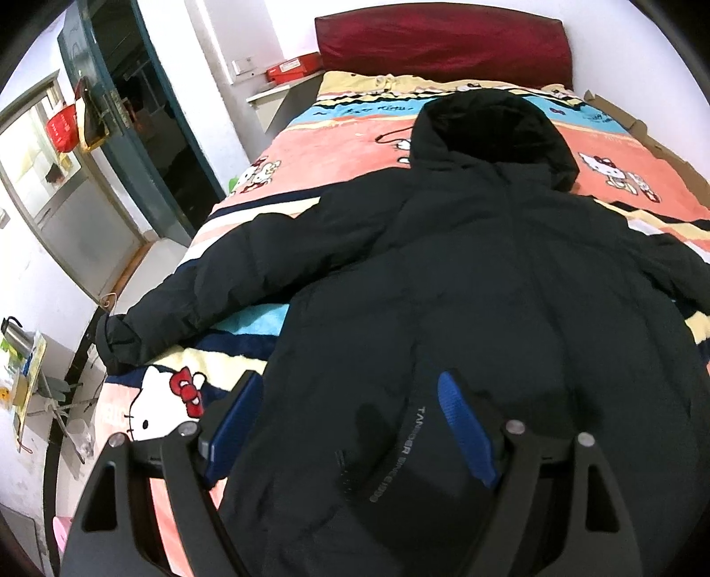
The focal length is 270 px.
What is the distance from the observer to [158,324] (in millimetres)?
295

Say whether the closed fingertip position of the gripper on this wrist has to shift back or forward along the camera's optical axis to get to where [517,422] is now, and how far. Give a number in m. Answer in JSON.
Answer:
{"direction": "back", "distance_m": 0.062}

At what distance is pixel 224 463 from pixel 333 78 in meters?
1.64

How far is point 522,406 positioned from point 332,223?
29.5 centimetres

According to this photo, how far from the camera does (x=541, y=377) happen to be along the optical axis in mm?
164

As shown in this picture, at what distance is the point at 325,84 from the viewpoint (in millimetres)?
1144

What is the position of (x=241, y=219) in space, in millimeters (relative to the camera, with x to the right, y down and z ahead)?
(-222, -158, 499)

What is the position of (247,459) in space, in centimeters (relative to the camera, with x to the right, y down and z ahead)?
(-8.3, 12.7, 17.7)

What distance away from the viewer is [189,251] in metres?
0.51

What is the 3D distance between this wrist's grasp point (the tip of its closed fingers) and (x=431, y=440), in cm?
7.8

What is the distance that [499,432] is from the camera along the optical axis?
67 mm

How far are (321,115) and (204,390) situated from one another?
1117 millimetres

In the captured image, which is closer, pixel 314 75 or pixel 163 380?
pixel 163 380

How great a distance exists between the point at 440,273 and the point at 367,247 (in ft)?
0.30

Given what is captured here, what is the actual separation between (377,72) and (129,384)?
1653 mm

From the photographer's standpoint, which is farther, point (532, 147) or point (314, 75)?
point (314, 75)

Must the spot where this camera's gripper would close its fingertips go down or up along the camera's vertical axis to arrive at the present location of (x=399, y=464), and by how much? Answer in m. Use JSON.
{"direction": "down", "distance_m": 0.069}

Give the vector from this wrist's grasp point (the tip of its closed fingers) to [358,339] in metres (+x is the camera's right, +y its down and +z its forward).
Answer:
(0.005, 0.000, 0.099)

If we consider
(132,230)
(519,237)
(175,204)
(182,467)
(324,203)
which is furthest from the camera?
(132,230)

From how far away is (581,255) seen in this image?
0.822ft

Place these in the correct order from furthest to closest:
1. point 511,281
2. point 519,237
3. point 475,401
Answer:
1. point 519,237
2. point 511,281
3. point 475,401

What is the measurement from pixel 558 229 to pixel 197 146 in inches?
58.53

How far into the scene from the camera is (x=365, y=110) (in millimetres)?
897

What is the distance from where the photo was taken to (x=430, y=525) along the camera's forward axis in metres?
0.11

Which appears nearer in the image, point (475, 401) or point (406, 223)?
point (475, 401)

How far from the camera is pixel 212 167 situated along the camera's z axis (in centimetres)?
117.1

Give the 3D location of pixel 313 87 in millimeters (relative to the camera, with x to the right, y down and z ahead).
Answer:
(-217, -1164, 1159)
